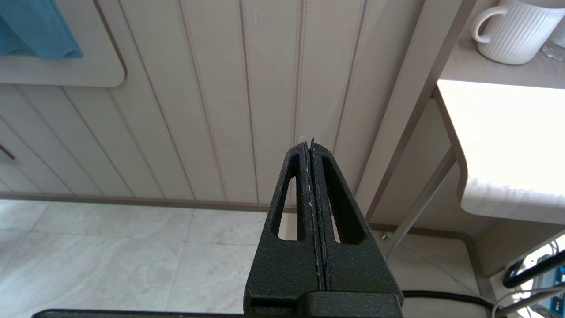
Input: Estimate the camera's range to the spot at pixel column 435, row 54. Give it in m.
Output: It's about 0.422m away.
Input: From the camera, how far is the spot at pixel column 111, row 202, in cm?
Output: The depth is 116.2cm.
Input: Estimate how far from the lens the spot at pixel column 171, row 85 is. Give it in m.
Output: Roughly 0.719m.
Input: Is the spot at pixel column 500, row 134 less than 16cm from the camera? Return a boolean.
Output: false
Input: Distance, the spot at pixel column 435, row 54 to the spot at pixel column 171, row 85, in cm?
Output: It comes to 57.5cm.
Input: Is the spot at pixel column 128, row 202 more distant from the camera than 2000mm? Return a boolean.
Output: false
